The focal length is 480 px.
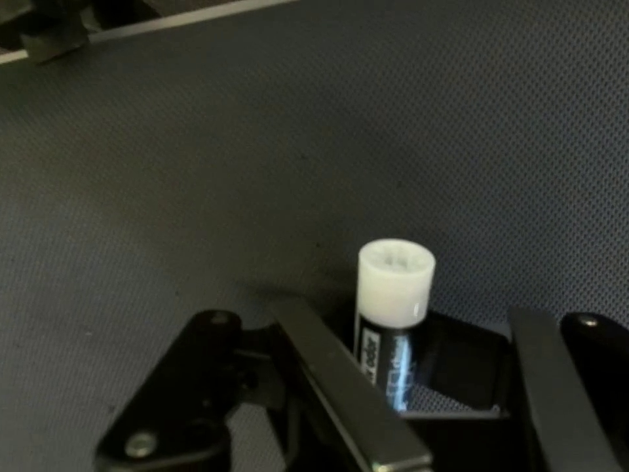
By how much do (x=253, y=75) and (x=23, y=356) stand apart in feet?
0.430

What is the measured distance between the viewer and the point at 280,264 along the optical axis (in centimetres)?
16.0

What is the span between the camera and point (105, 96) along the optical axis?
0.484 ft

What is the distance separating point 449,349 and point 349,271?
4.9cm

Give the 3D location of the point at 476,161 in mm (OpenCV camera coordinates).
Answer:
(49, -23, 152)

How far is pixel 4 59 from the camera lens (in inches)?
5.78

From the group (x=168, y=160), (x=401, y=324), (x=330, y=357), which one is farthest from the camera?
(x=168, y=160)

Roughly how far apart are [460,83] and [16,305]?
167 millimetres

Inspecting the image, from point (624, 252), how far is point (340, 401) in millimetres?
116

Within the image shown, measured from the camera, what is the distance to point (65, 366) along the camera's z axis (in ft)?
0.561

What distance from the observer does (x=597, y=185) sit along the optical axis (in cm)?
15.4

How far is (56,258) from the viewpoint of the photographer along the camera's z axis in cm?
16.1

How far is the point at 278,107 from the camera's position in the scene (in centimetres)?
14.8

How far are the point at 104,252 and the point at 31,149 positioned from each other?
4.1 cm

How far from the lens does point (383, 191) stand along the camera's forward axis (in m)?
0.154

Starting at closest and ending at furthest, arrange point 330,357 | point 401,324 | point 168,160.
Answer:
point 330,357 < point 401,324 < point 168,160

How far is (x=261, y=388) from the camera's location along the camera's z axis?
0.322ft

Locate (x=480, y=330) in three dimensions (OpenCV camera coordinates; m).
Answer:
(0.044, 0.025, 0.130)

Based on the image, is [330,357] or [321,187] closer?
[330,357]

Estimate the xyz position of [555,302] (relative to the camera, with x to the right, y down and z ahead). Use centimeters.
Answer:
(7.9, 2.2, 16.3)

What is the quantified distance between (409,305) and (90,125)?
0.112 meters

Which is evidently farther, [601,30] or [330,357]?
[601,30]
